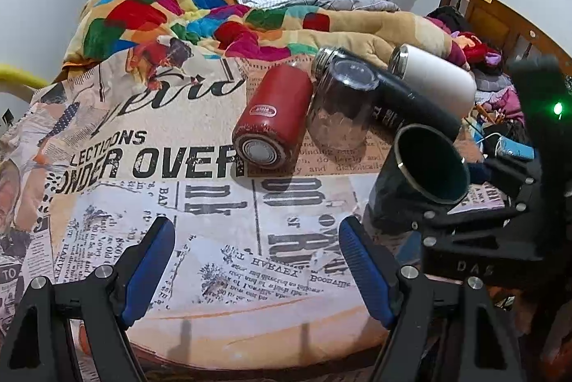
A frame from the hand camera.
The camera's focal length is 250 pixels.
Looking at the picture, what's the actual width of the red flask seen at <275, 117>, in mm?
Answer: 60
which of the newspaper-print cloth and the white flask seen at <437, 78> does the camera see from farther away
Answer: white flask
Which one is more distant from the lens: the red flask seen at <275, 117> or the colourful quilt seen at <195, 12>?
Answer: colourful quilt
Say the depth of the black flask seen at <413, 103>. Answer in mm.
Answer: 245
